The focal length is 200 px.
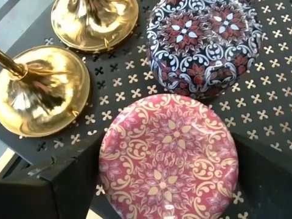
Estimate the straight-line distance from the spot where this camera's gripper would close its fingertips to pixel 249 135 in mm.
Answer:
49

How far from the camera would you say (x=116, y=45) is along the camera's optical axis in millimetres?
131

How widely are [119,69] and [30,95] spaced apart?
2.13 inches

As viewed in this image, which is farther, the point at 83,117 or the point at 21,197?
the point at 83,117

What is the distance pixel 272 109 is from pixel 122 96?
91 mm

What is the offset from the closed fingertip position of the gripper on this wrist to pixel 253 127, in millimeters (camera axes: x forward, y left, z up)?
(5, -51, 10)

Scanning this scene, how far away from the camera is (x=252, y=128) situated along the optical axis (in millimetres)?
114

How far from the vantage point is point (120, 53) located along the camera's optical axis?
13.2 centimetres

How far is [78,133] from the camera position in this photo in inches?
4.69

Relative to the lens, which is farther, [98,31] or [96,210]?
[98,31]

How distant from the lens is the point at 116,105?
12.2 cm

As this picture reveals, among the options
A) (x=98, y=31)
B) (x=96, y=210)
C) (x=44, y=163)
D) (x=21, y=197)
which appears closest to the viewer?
(x=21, y=197)

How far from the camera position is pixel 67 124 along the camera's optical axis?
0.384 feet

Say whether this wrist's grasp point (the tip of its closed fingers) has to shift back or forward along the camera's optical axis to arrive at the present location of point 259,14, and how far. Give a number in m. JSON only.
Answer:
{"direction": "forward", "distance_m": 0.025}

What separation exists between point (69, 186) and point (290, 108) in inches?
4.95

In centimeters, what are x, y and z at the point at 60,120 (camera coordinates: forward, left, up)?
(11.6, 5.0, -0.7)

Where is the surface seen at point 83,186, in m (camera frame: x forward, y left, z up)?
(0.079, 0.025, -0.031)

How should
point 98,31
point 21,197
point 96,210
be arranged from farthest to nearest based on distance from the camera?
point 98,31 → point 96,210 → point 21,197

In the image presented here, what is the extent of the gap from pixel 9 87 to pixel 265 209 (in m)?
0.147

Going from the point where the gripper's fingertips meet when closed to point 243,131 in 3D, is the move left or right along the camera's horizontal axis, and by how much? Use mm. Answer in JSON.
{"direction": "right", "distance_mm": 45}

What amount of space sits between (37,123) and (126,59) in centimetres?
6.7

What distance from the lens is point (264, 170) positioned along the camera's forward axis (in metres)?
0.075

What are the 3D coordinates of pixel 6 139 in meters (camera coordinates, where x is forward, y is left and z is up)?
(0.121, 0.086, -0.018)

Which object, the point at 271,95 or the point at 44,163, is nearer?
the point at 44,163

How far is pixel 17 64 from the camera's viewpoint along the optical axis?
10.6 centimetres

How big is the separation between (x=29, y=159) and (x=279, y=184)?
0.414 ft

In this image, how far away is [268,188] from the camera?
73 millimetres
